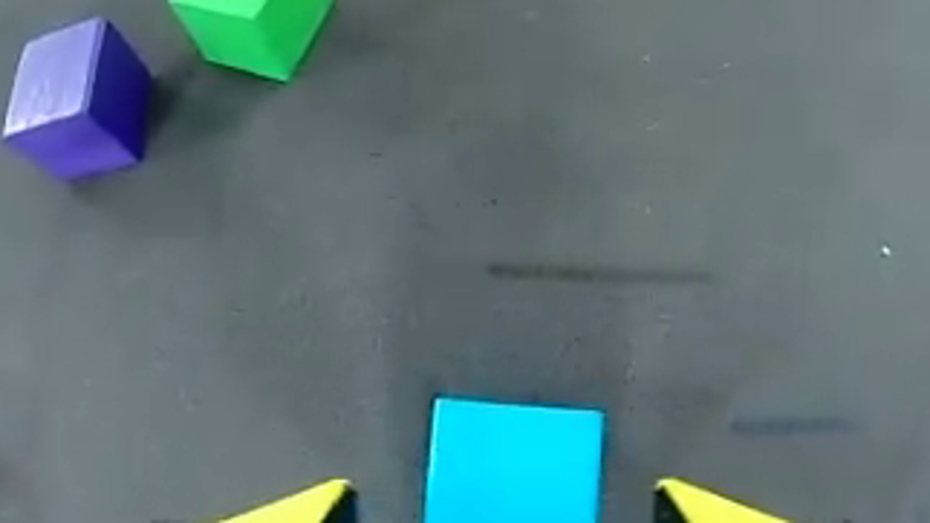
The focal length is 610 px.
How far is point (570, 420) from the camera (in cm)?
10.5
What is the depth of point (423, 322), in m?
0.137
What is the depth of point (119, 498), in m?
0.118
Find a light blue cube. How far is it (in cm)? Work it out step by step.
Pixel: (512, 472)
Edges: (429, 483), (596, 496)
Span in the image = sqrt((596 - 429)**2 + (496 - 483)**2) = 168 px
True span ~ 2.9 cm
Depth = focal length * true span / span in the image = 610 * 2.9 / 168 = 10.5 cm
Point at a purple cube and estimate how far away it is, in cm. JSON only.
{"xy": [82, 82], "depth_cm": 11.4}
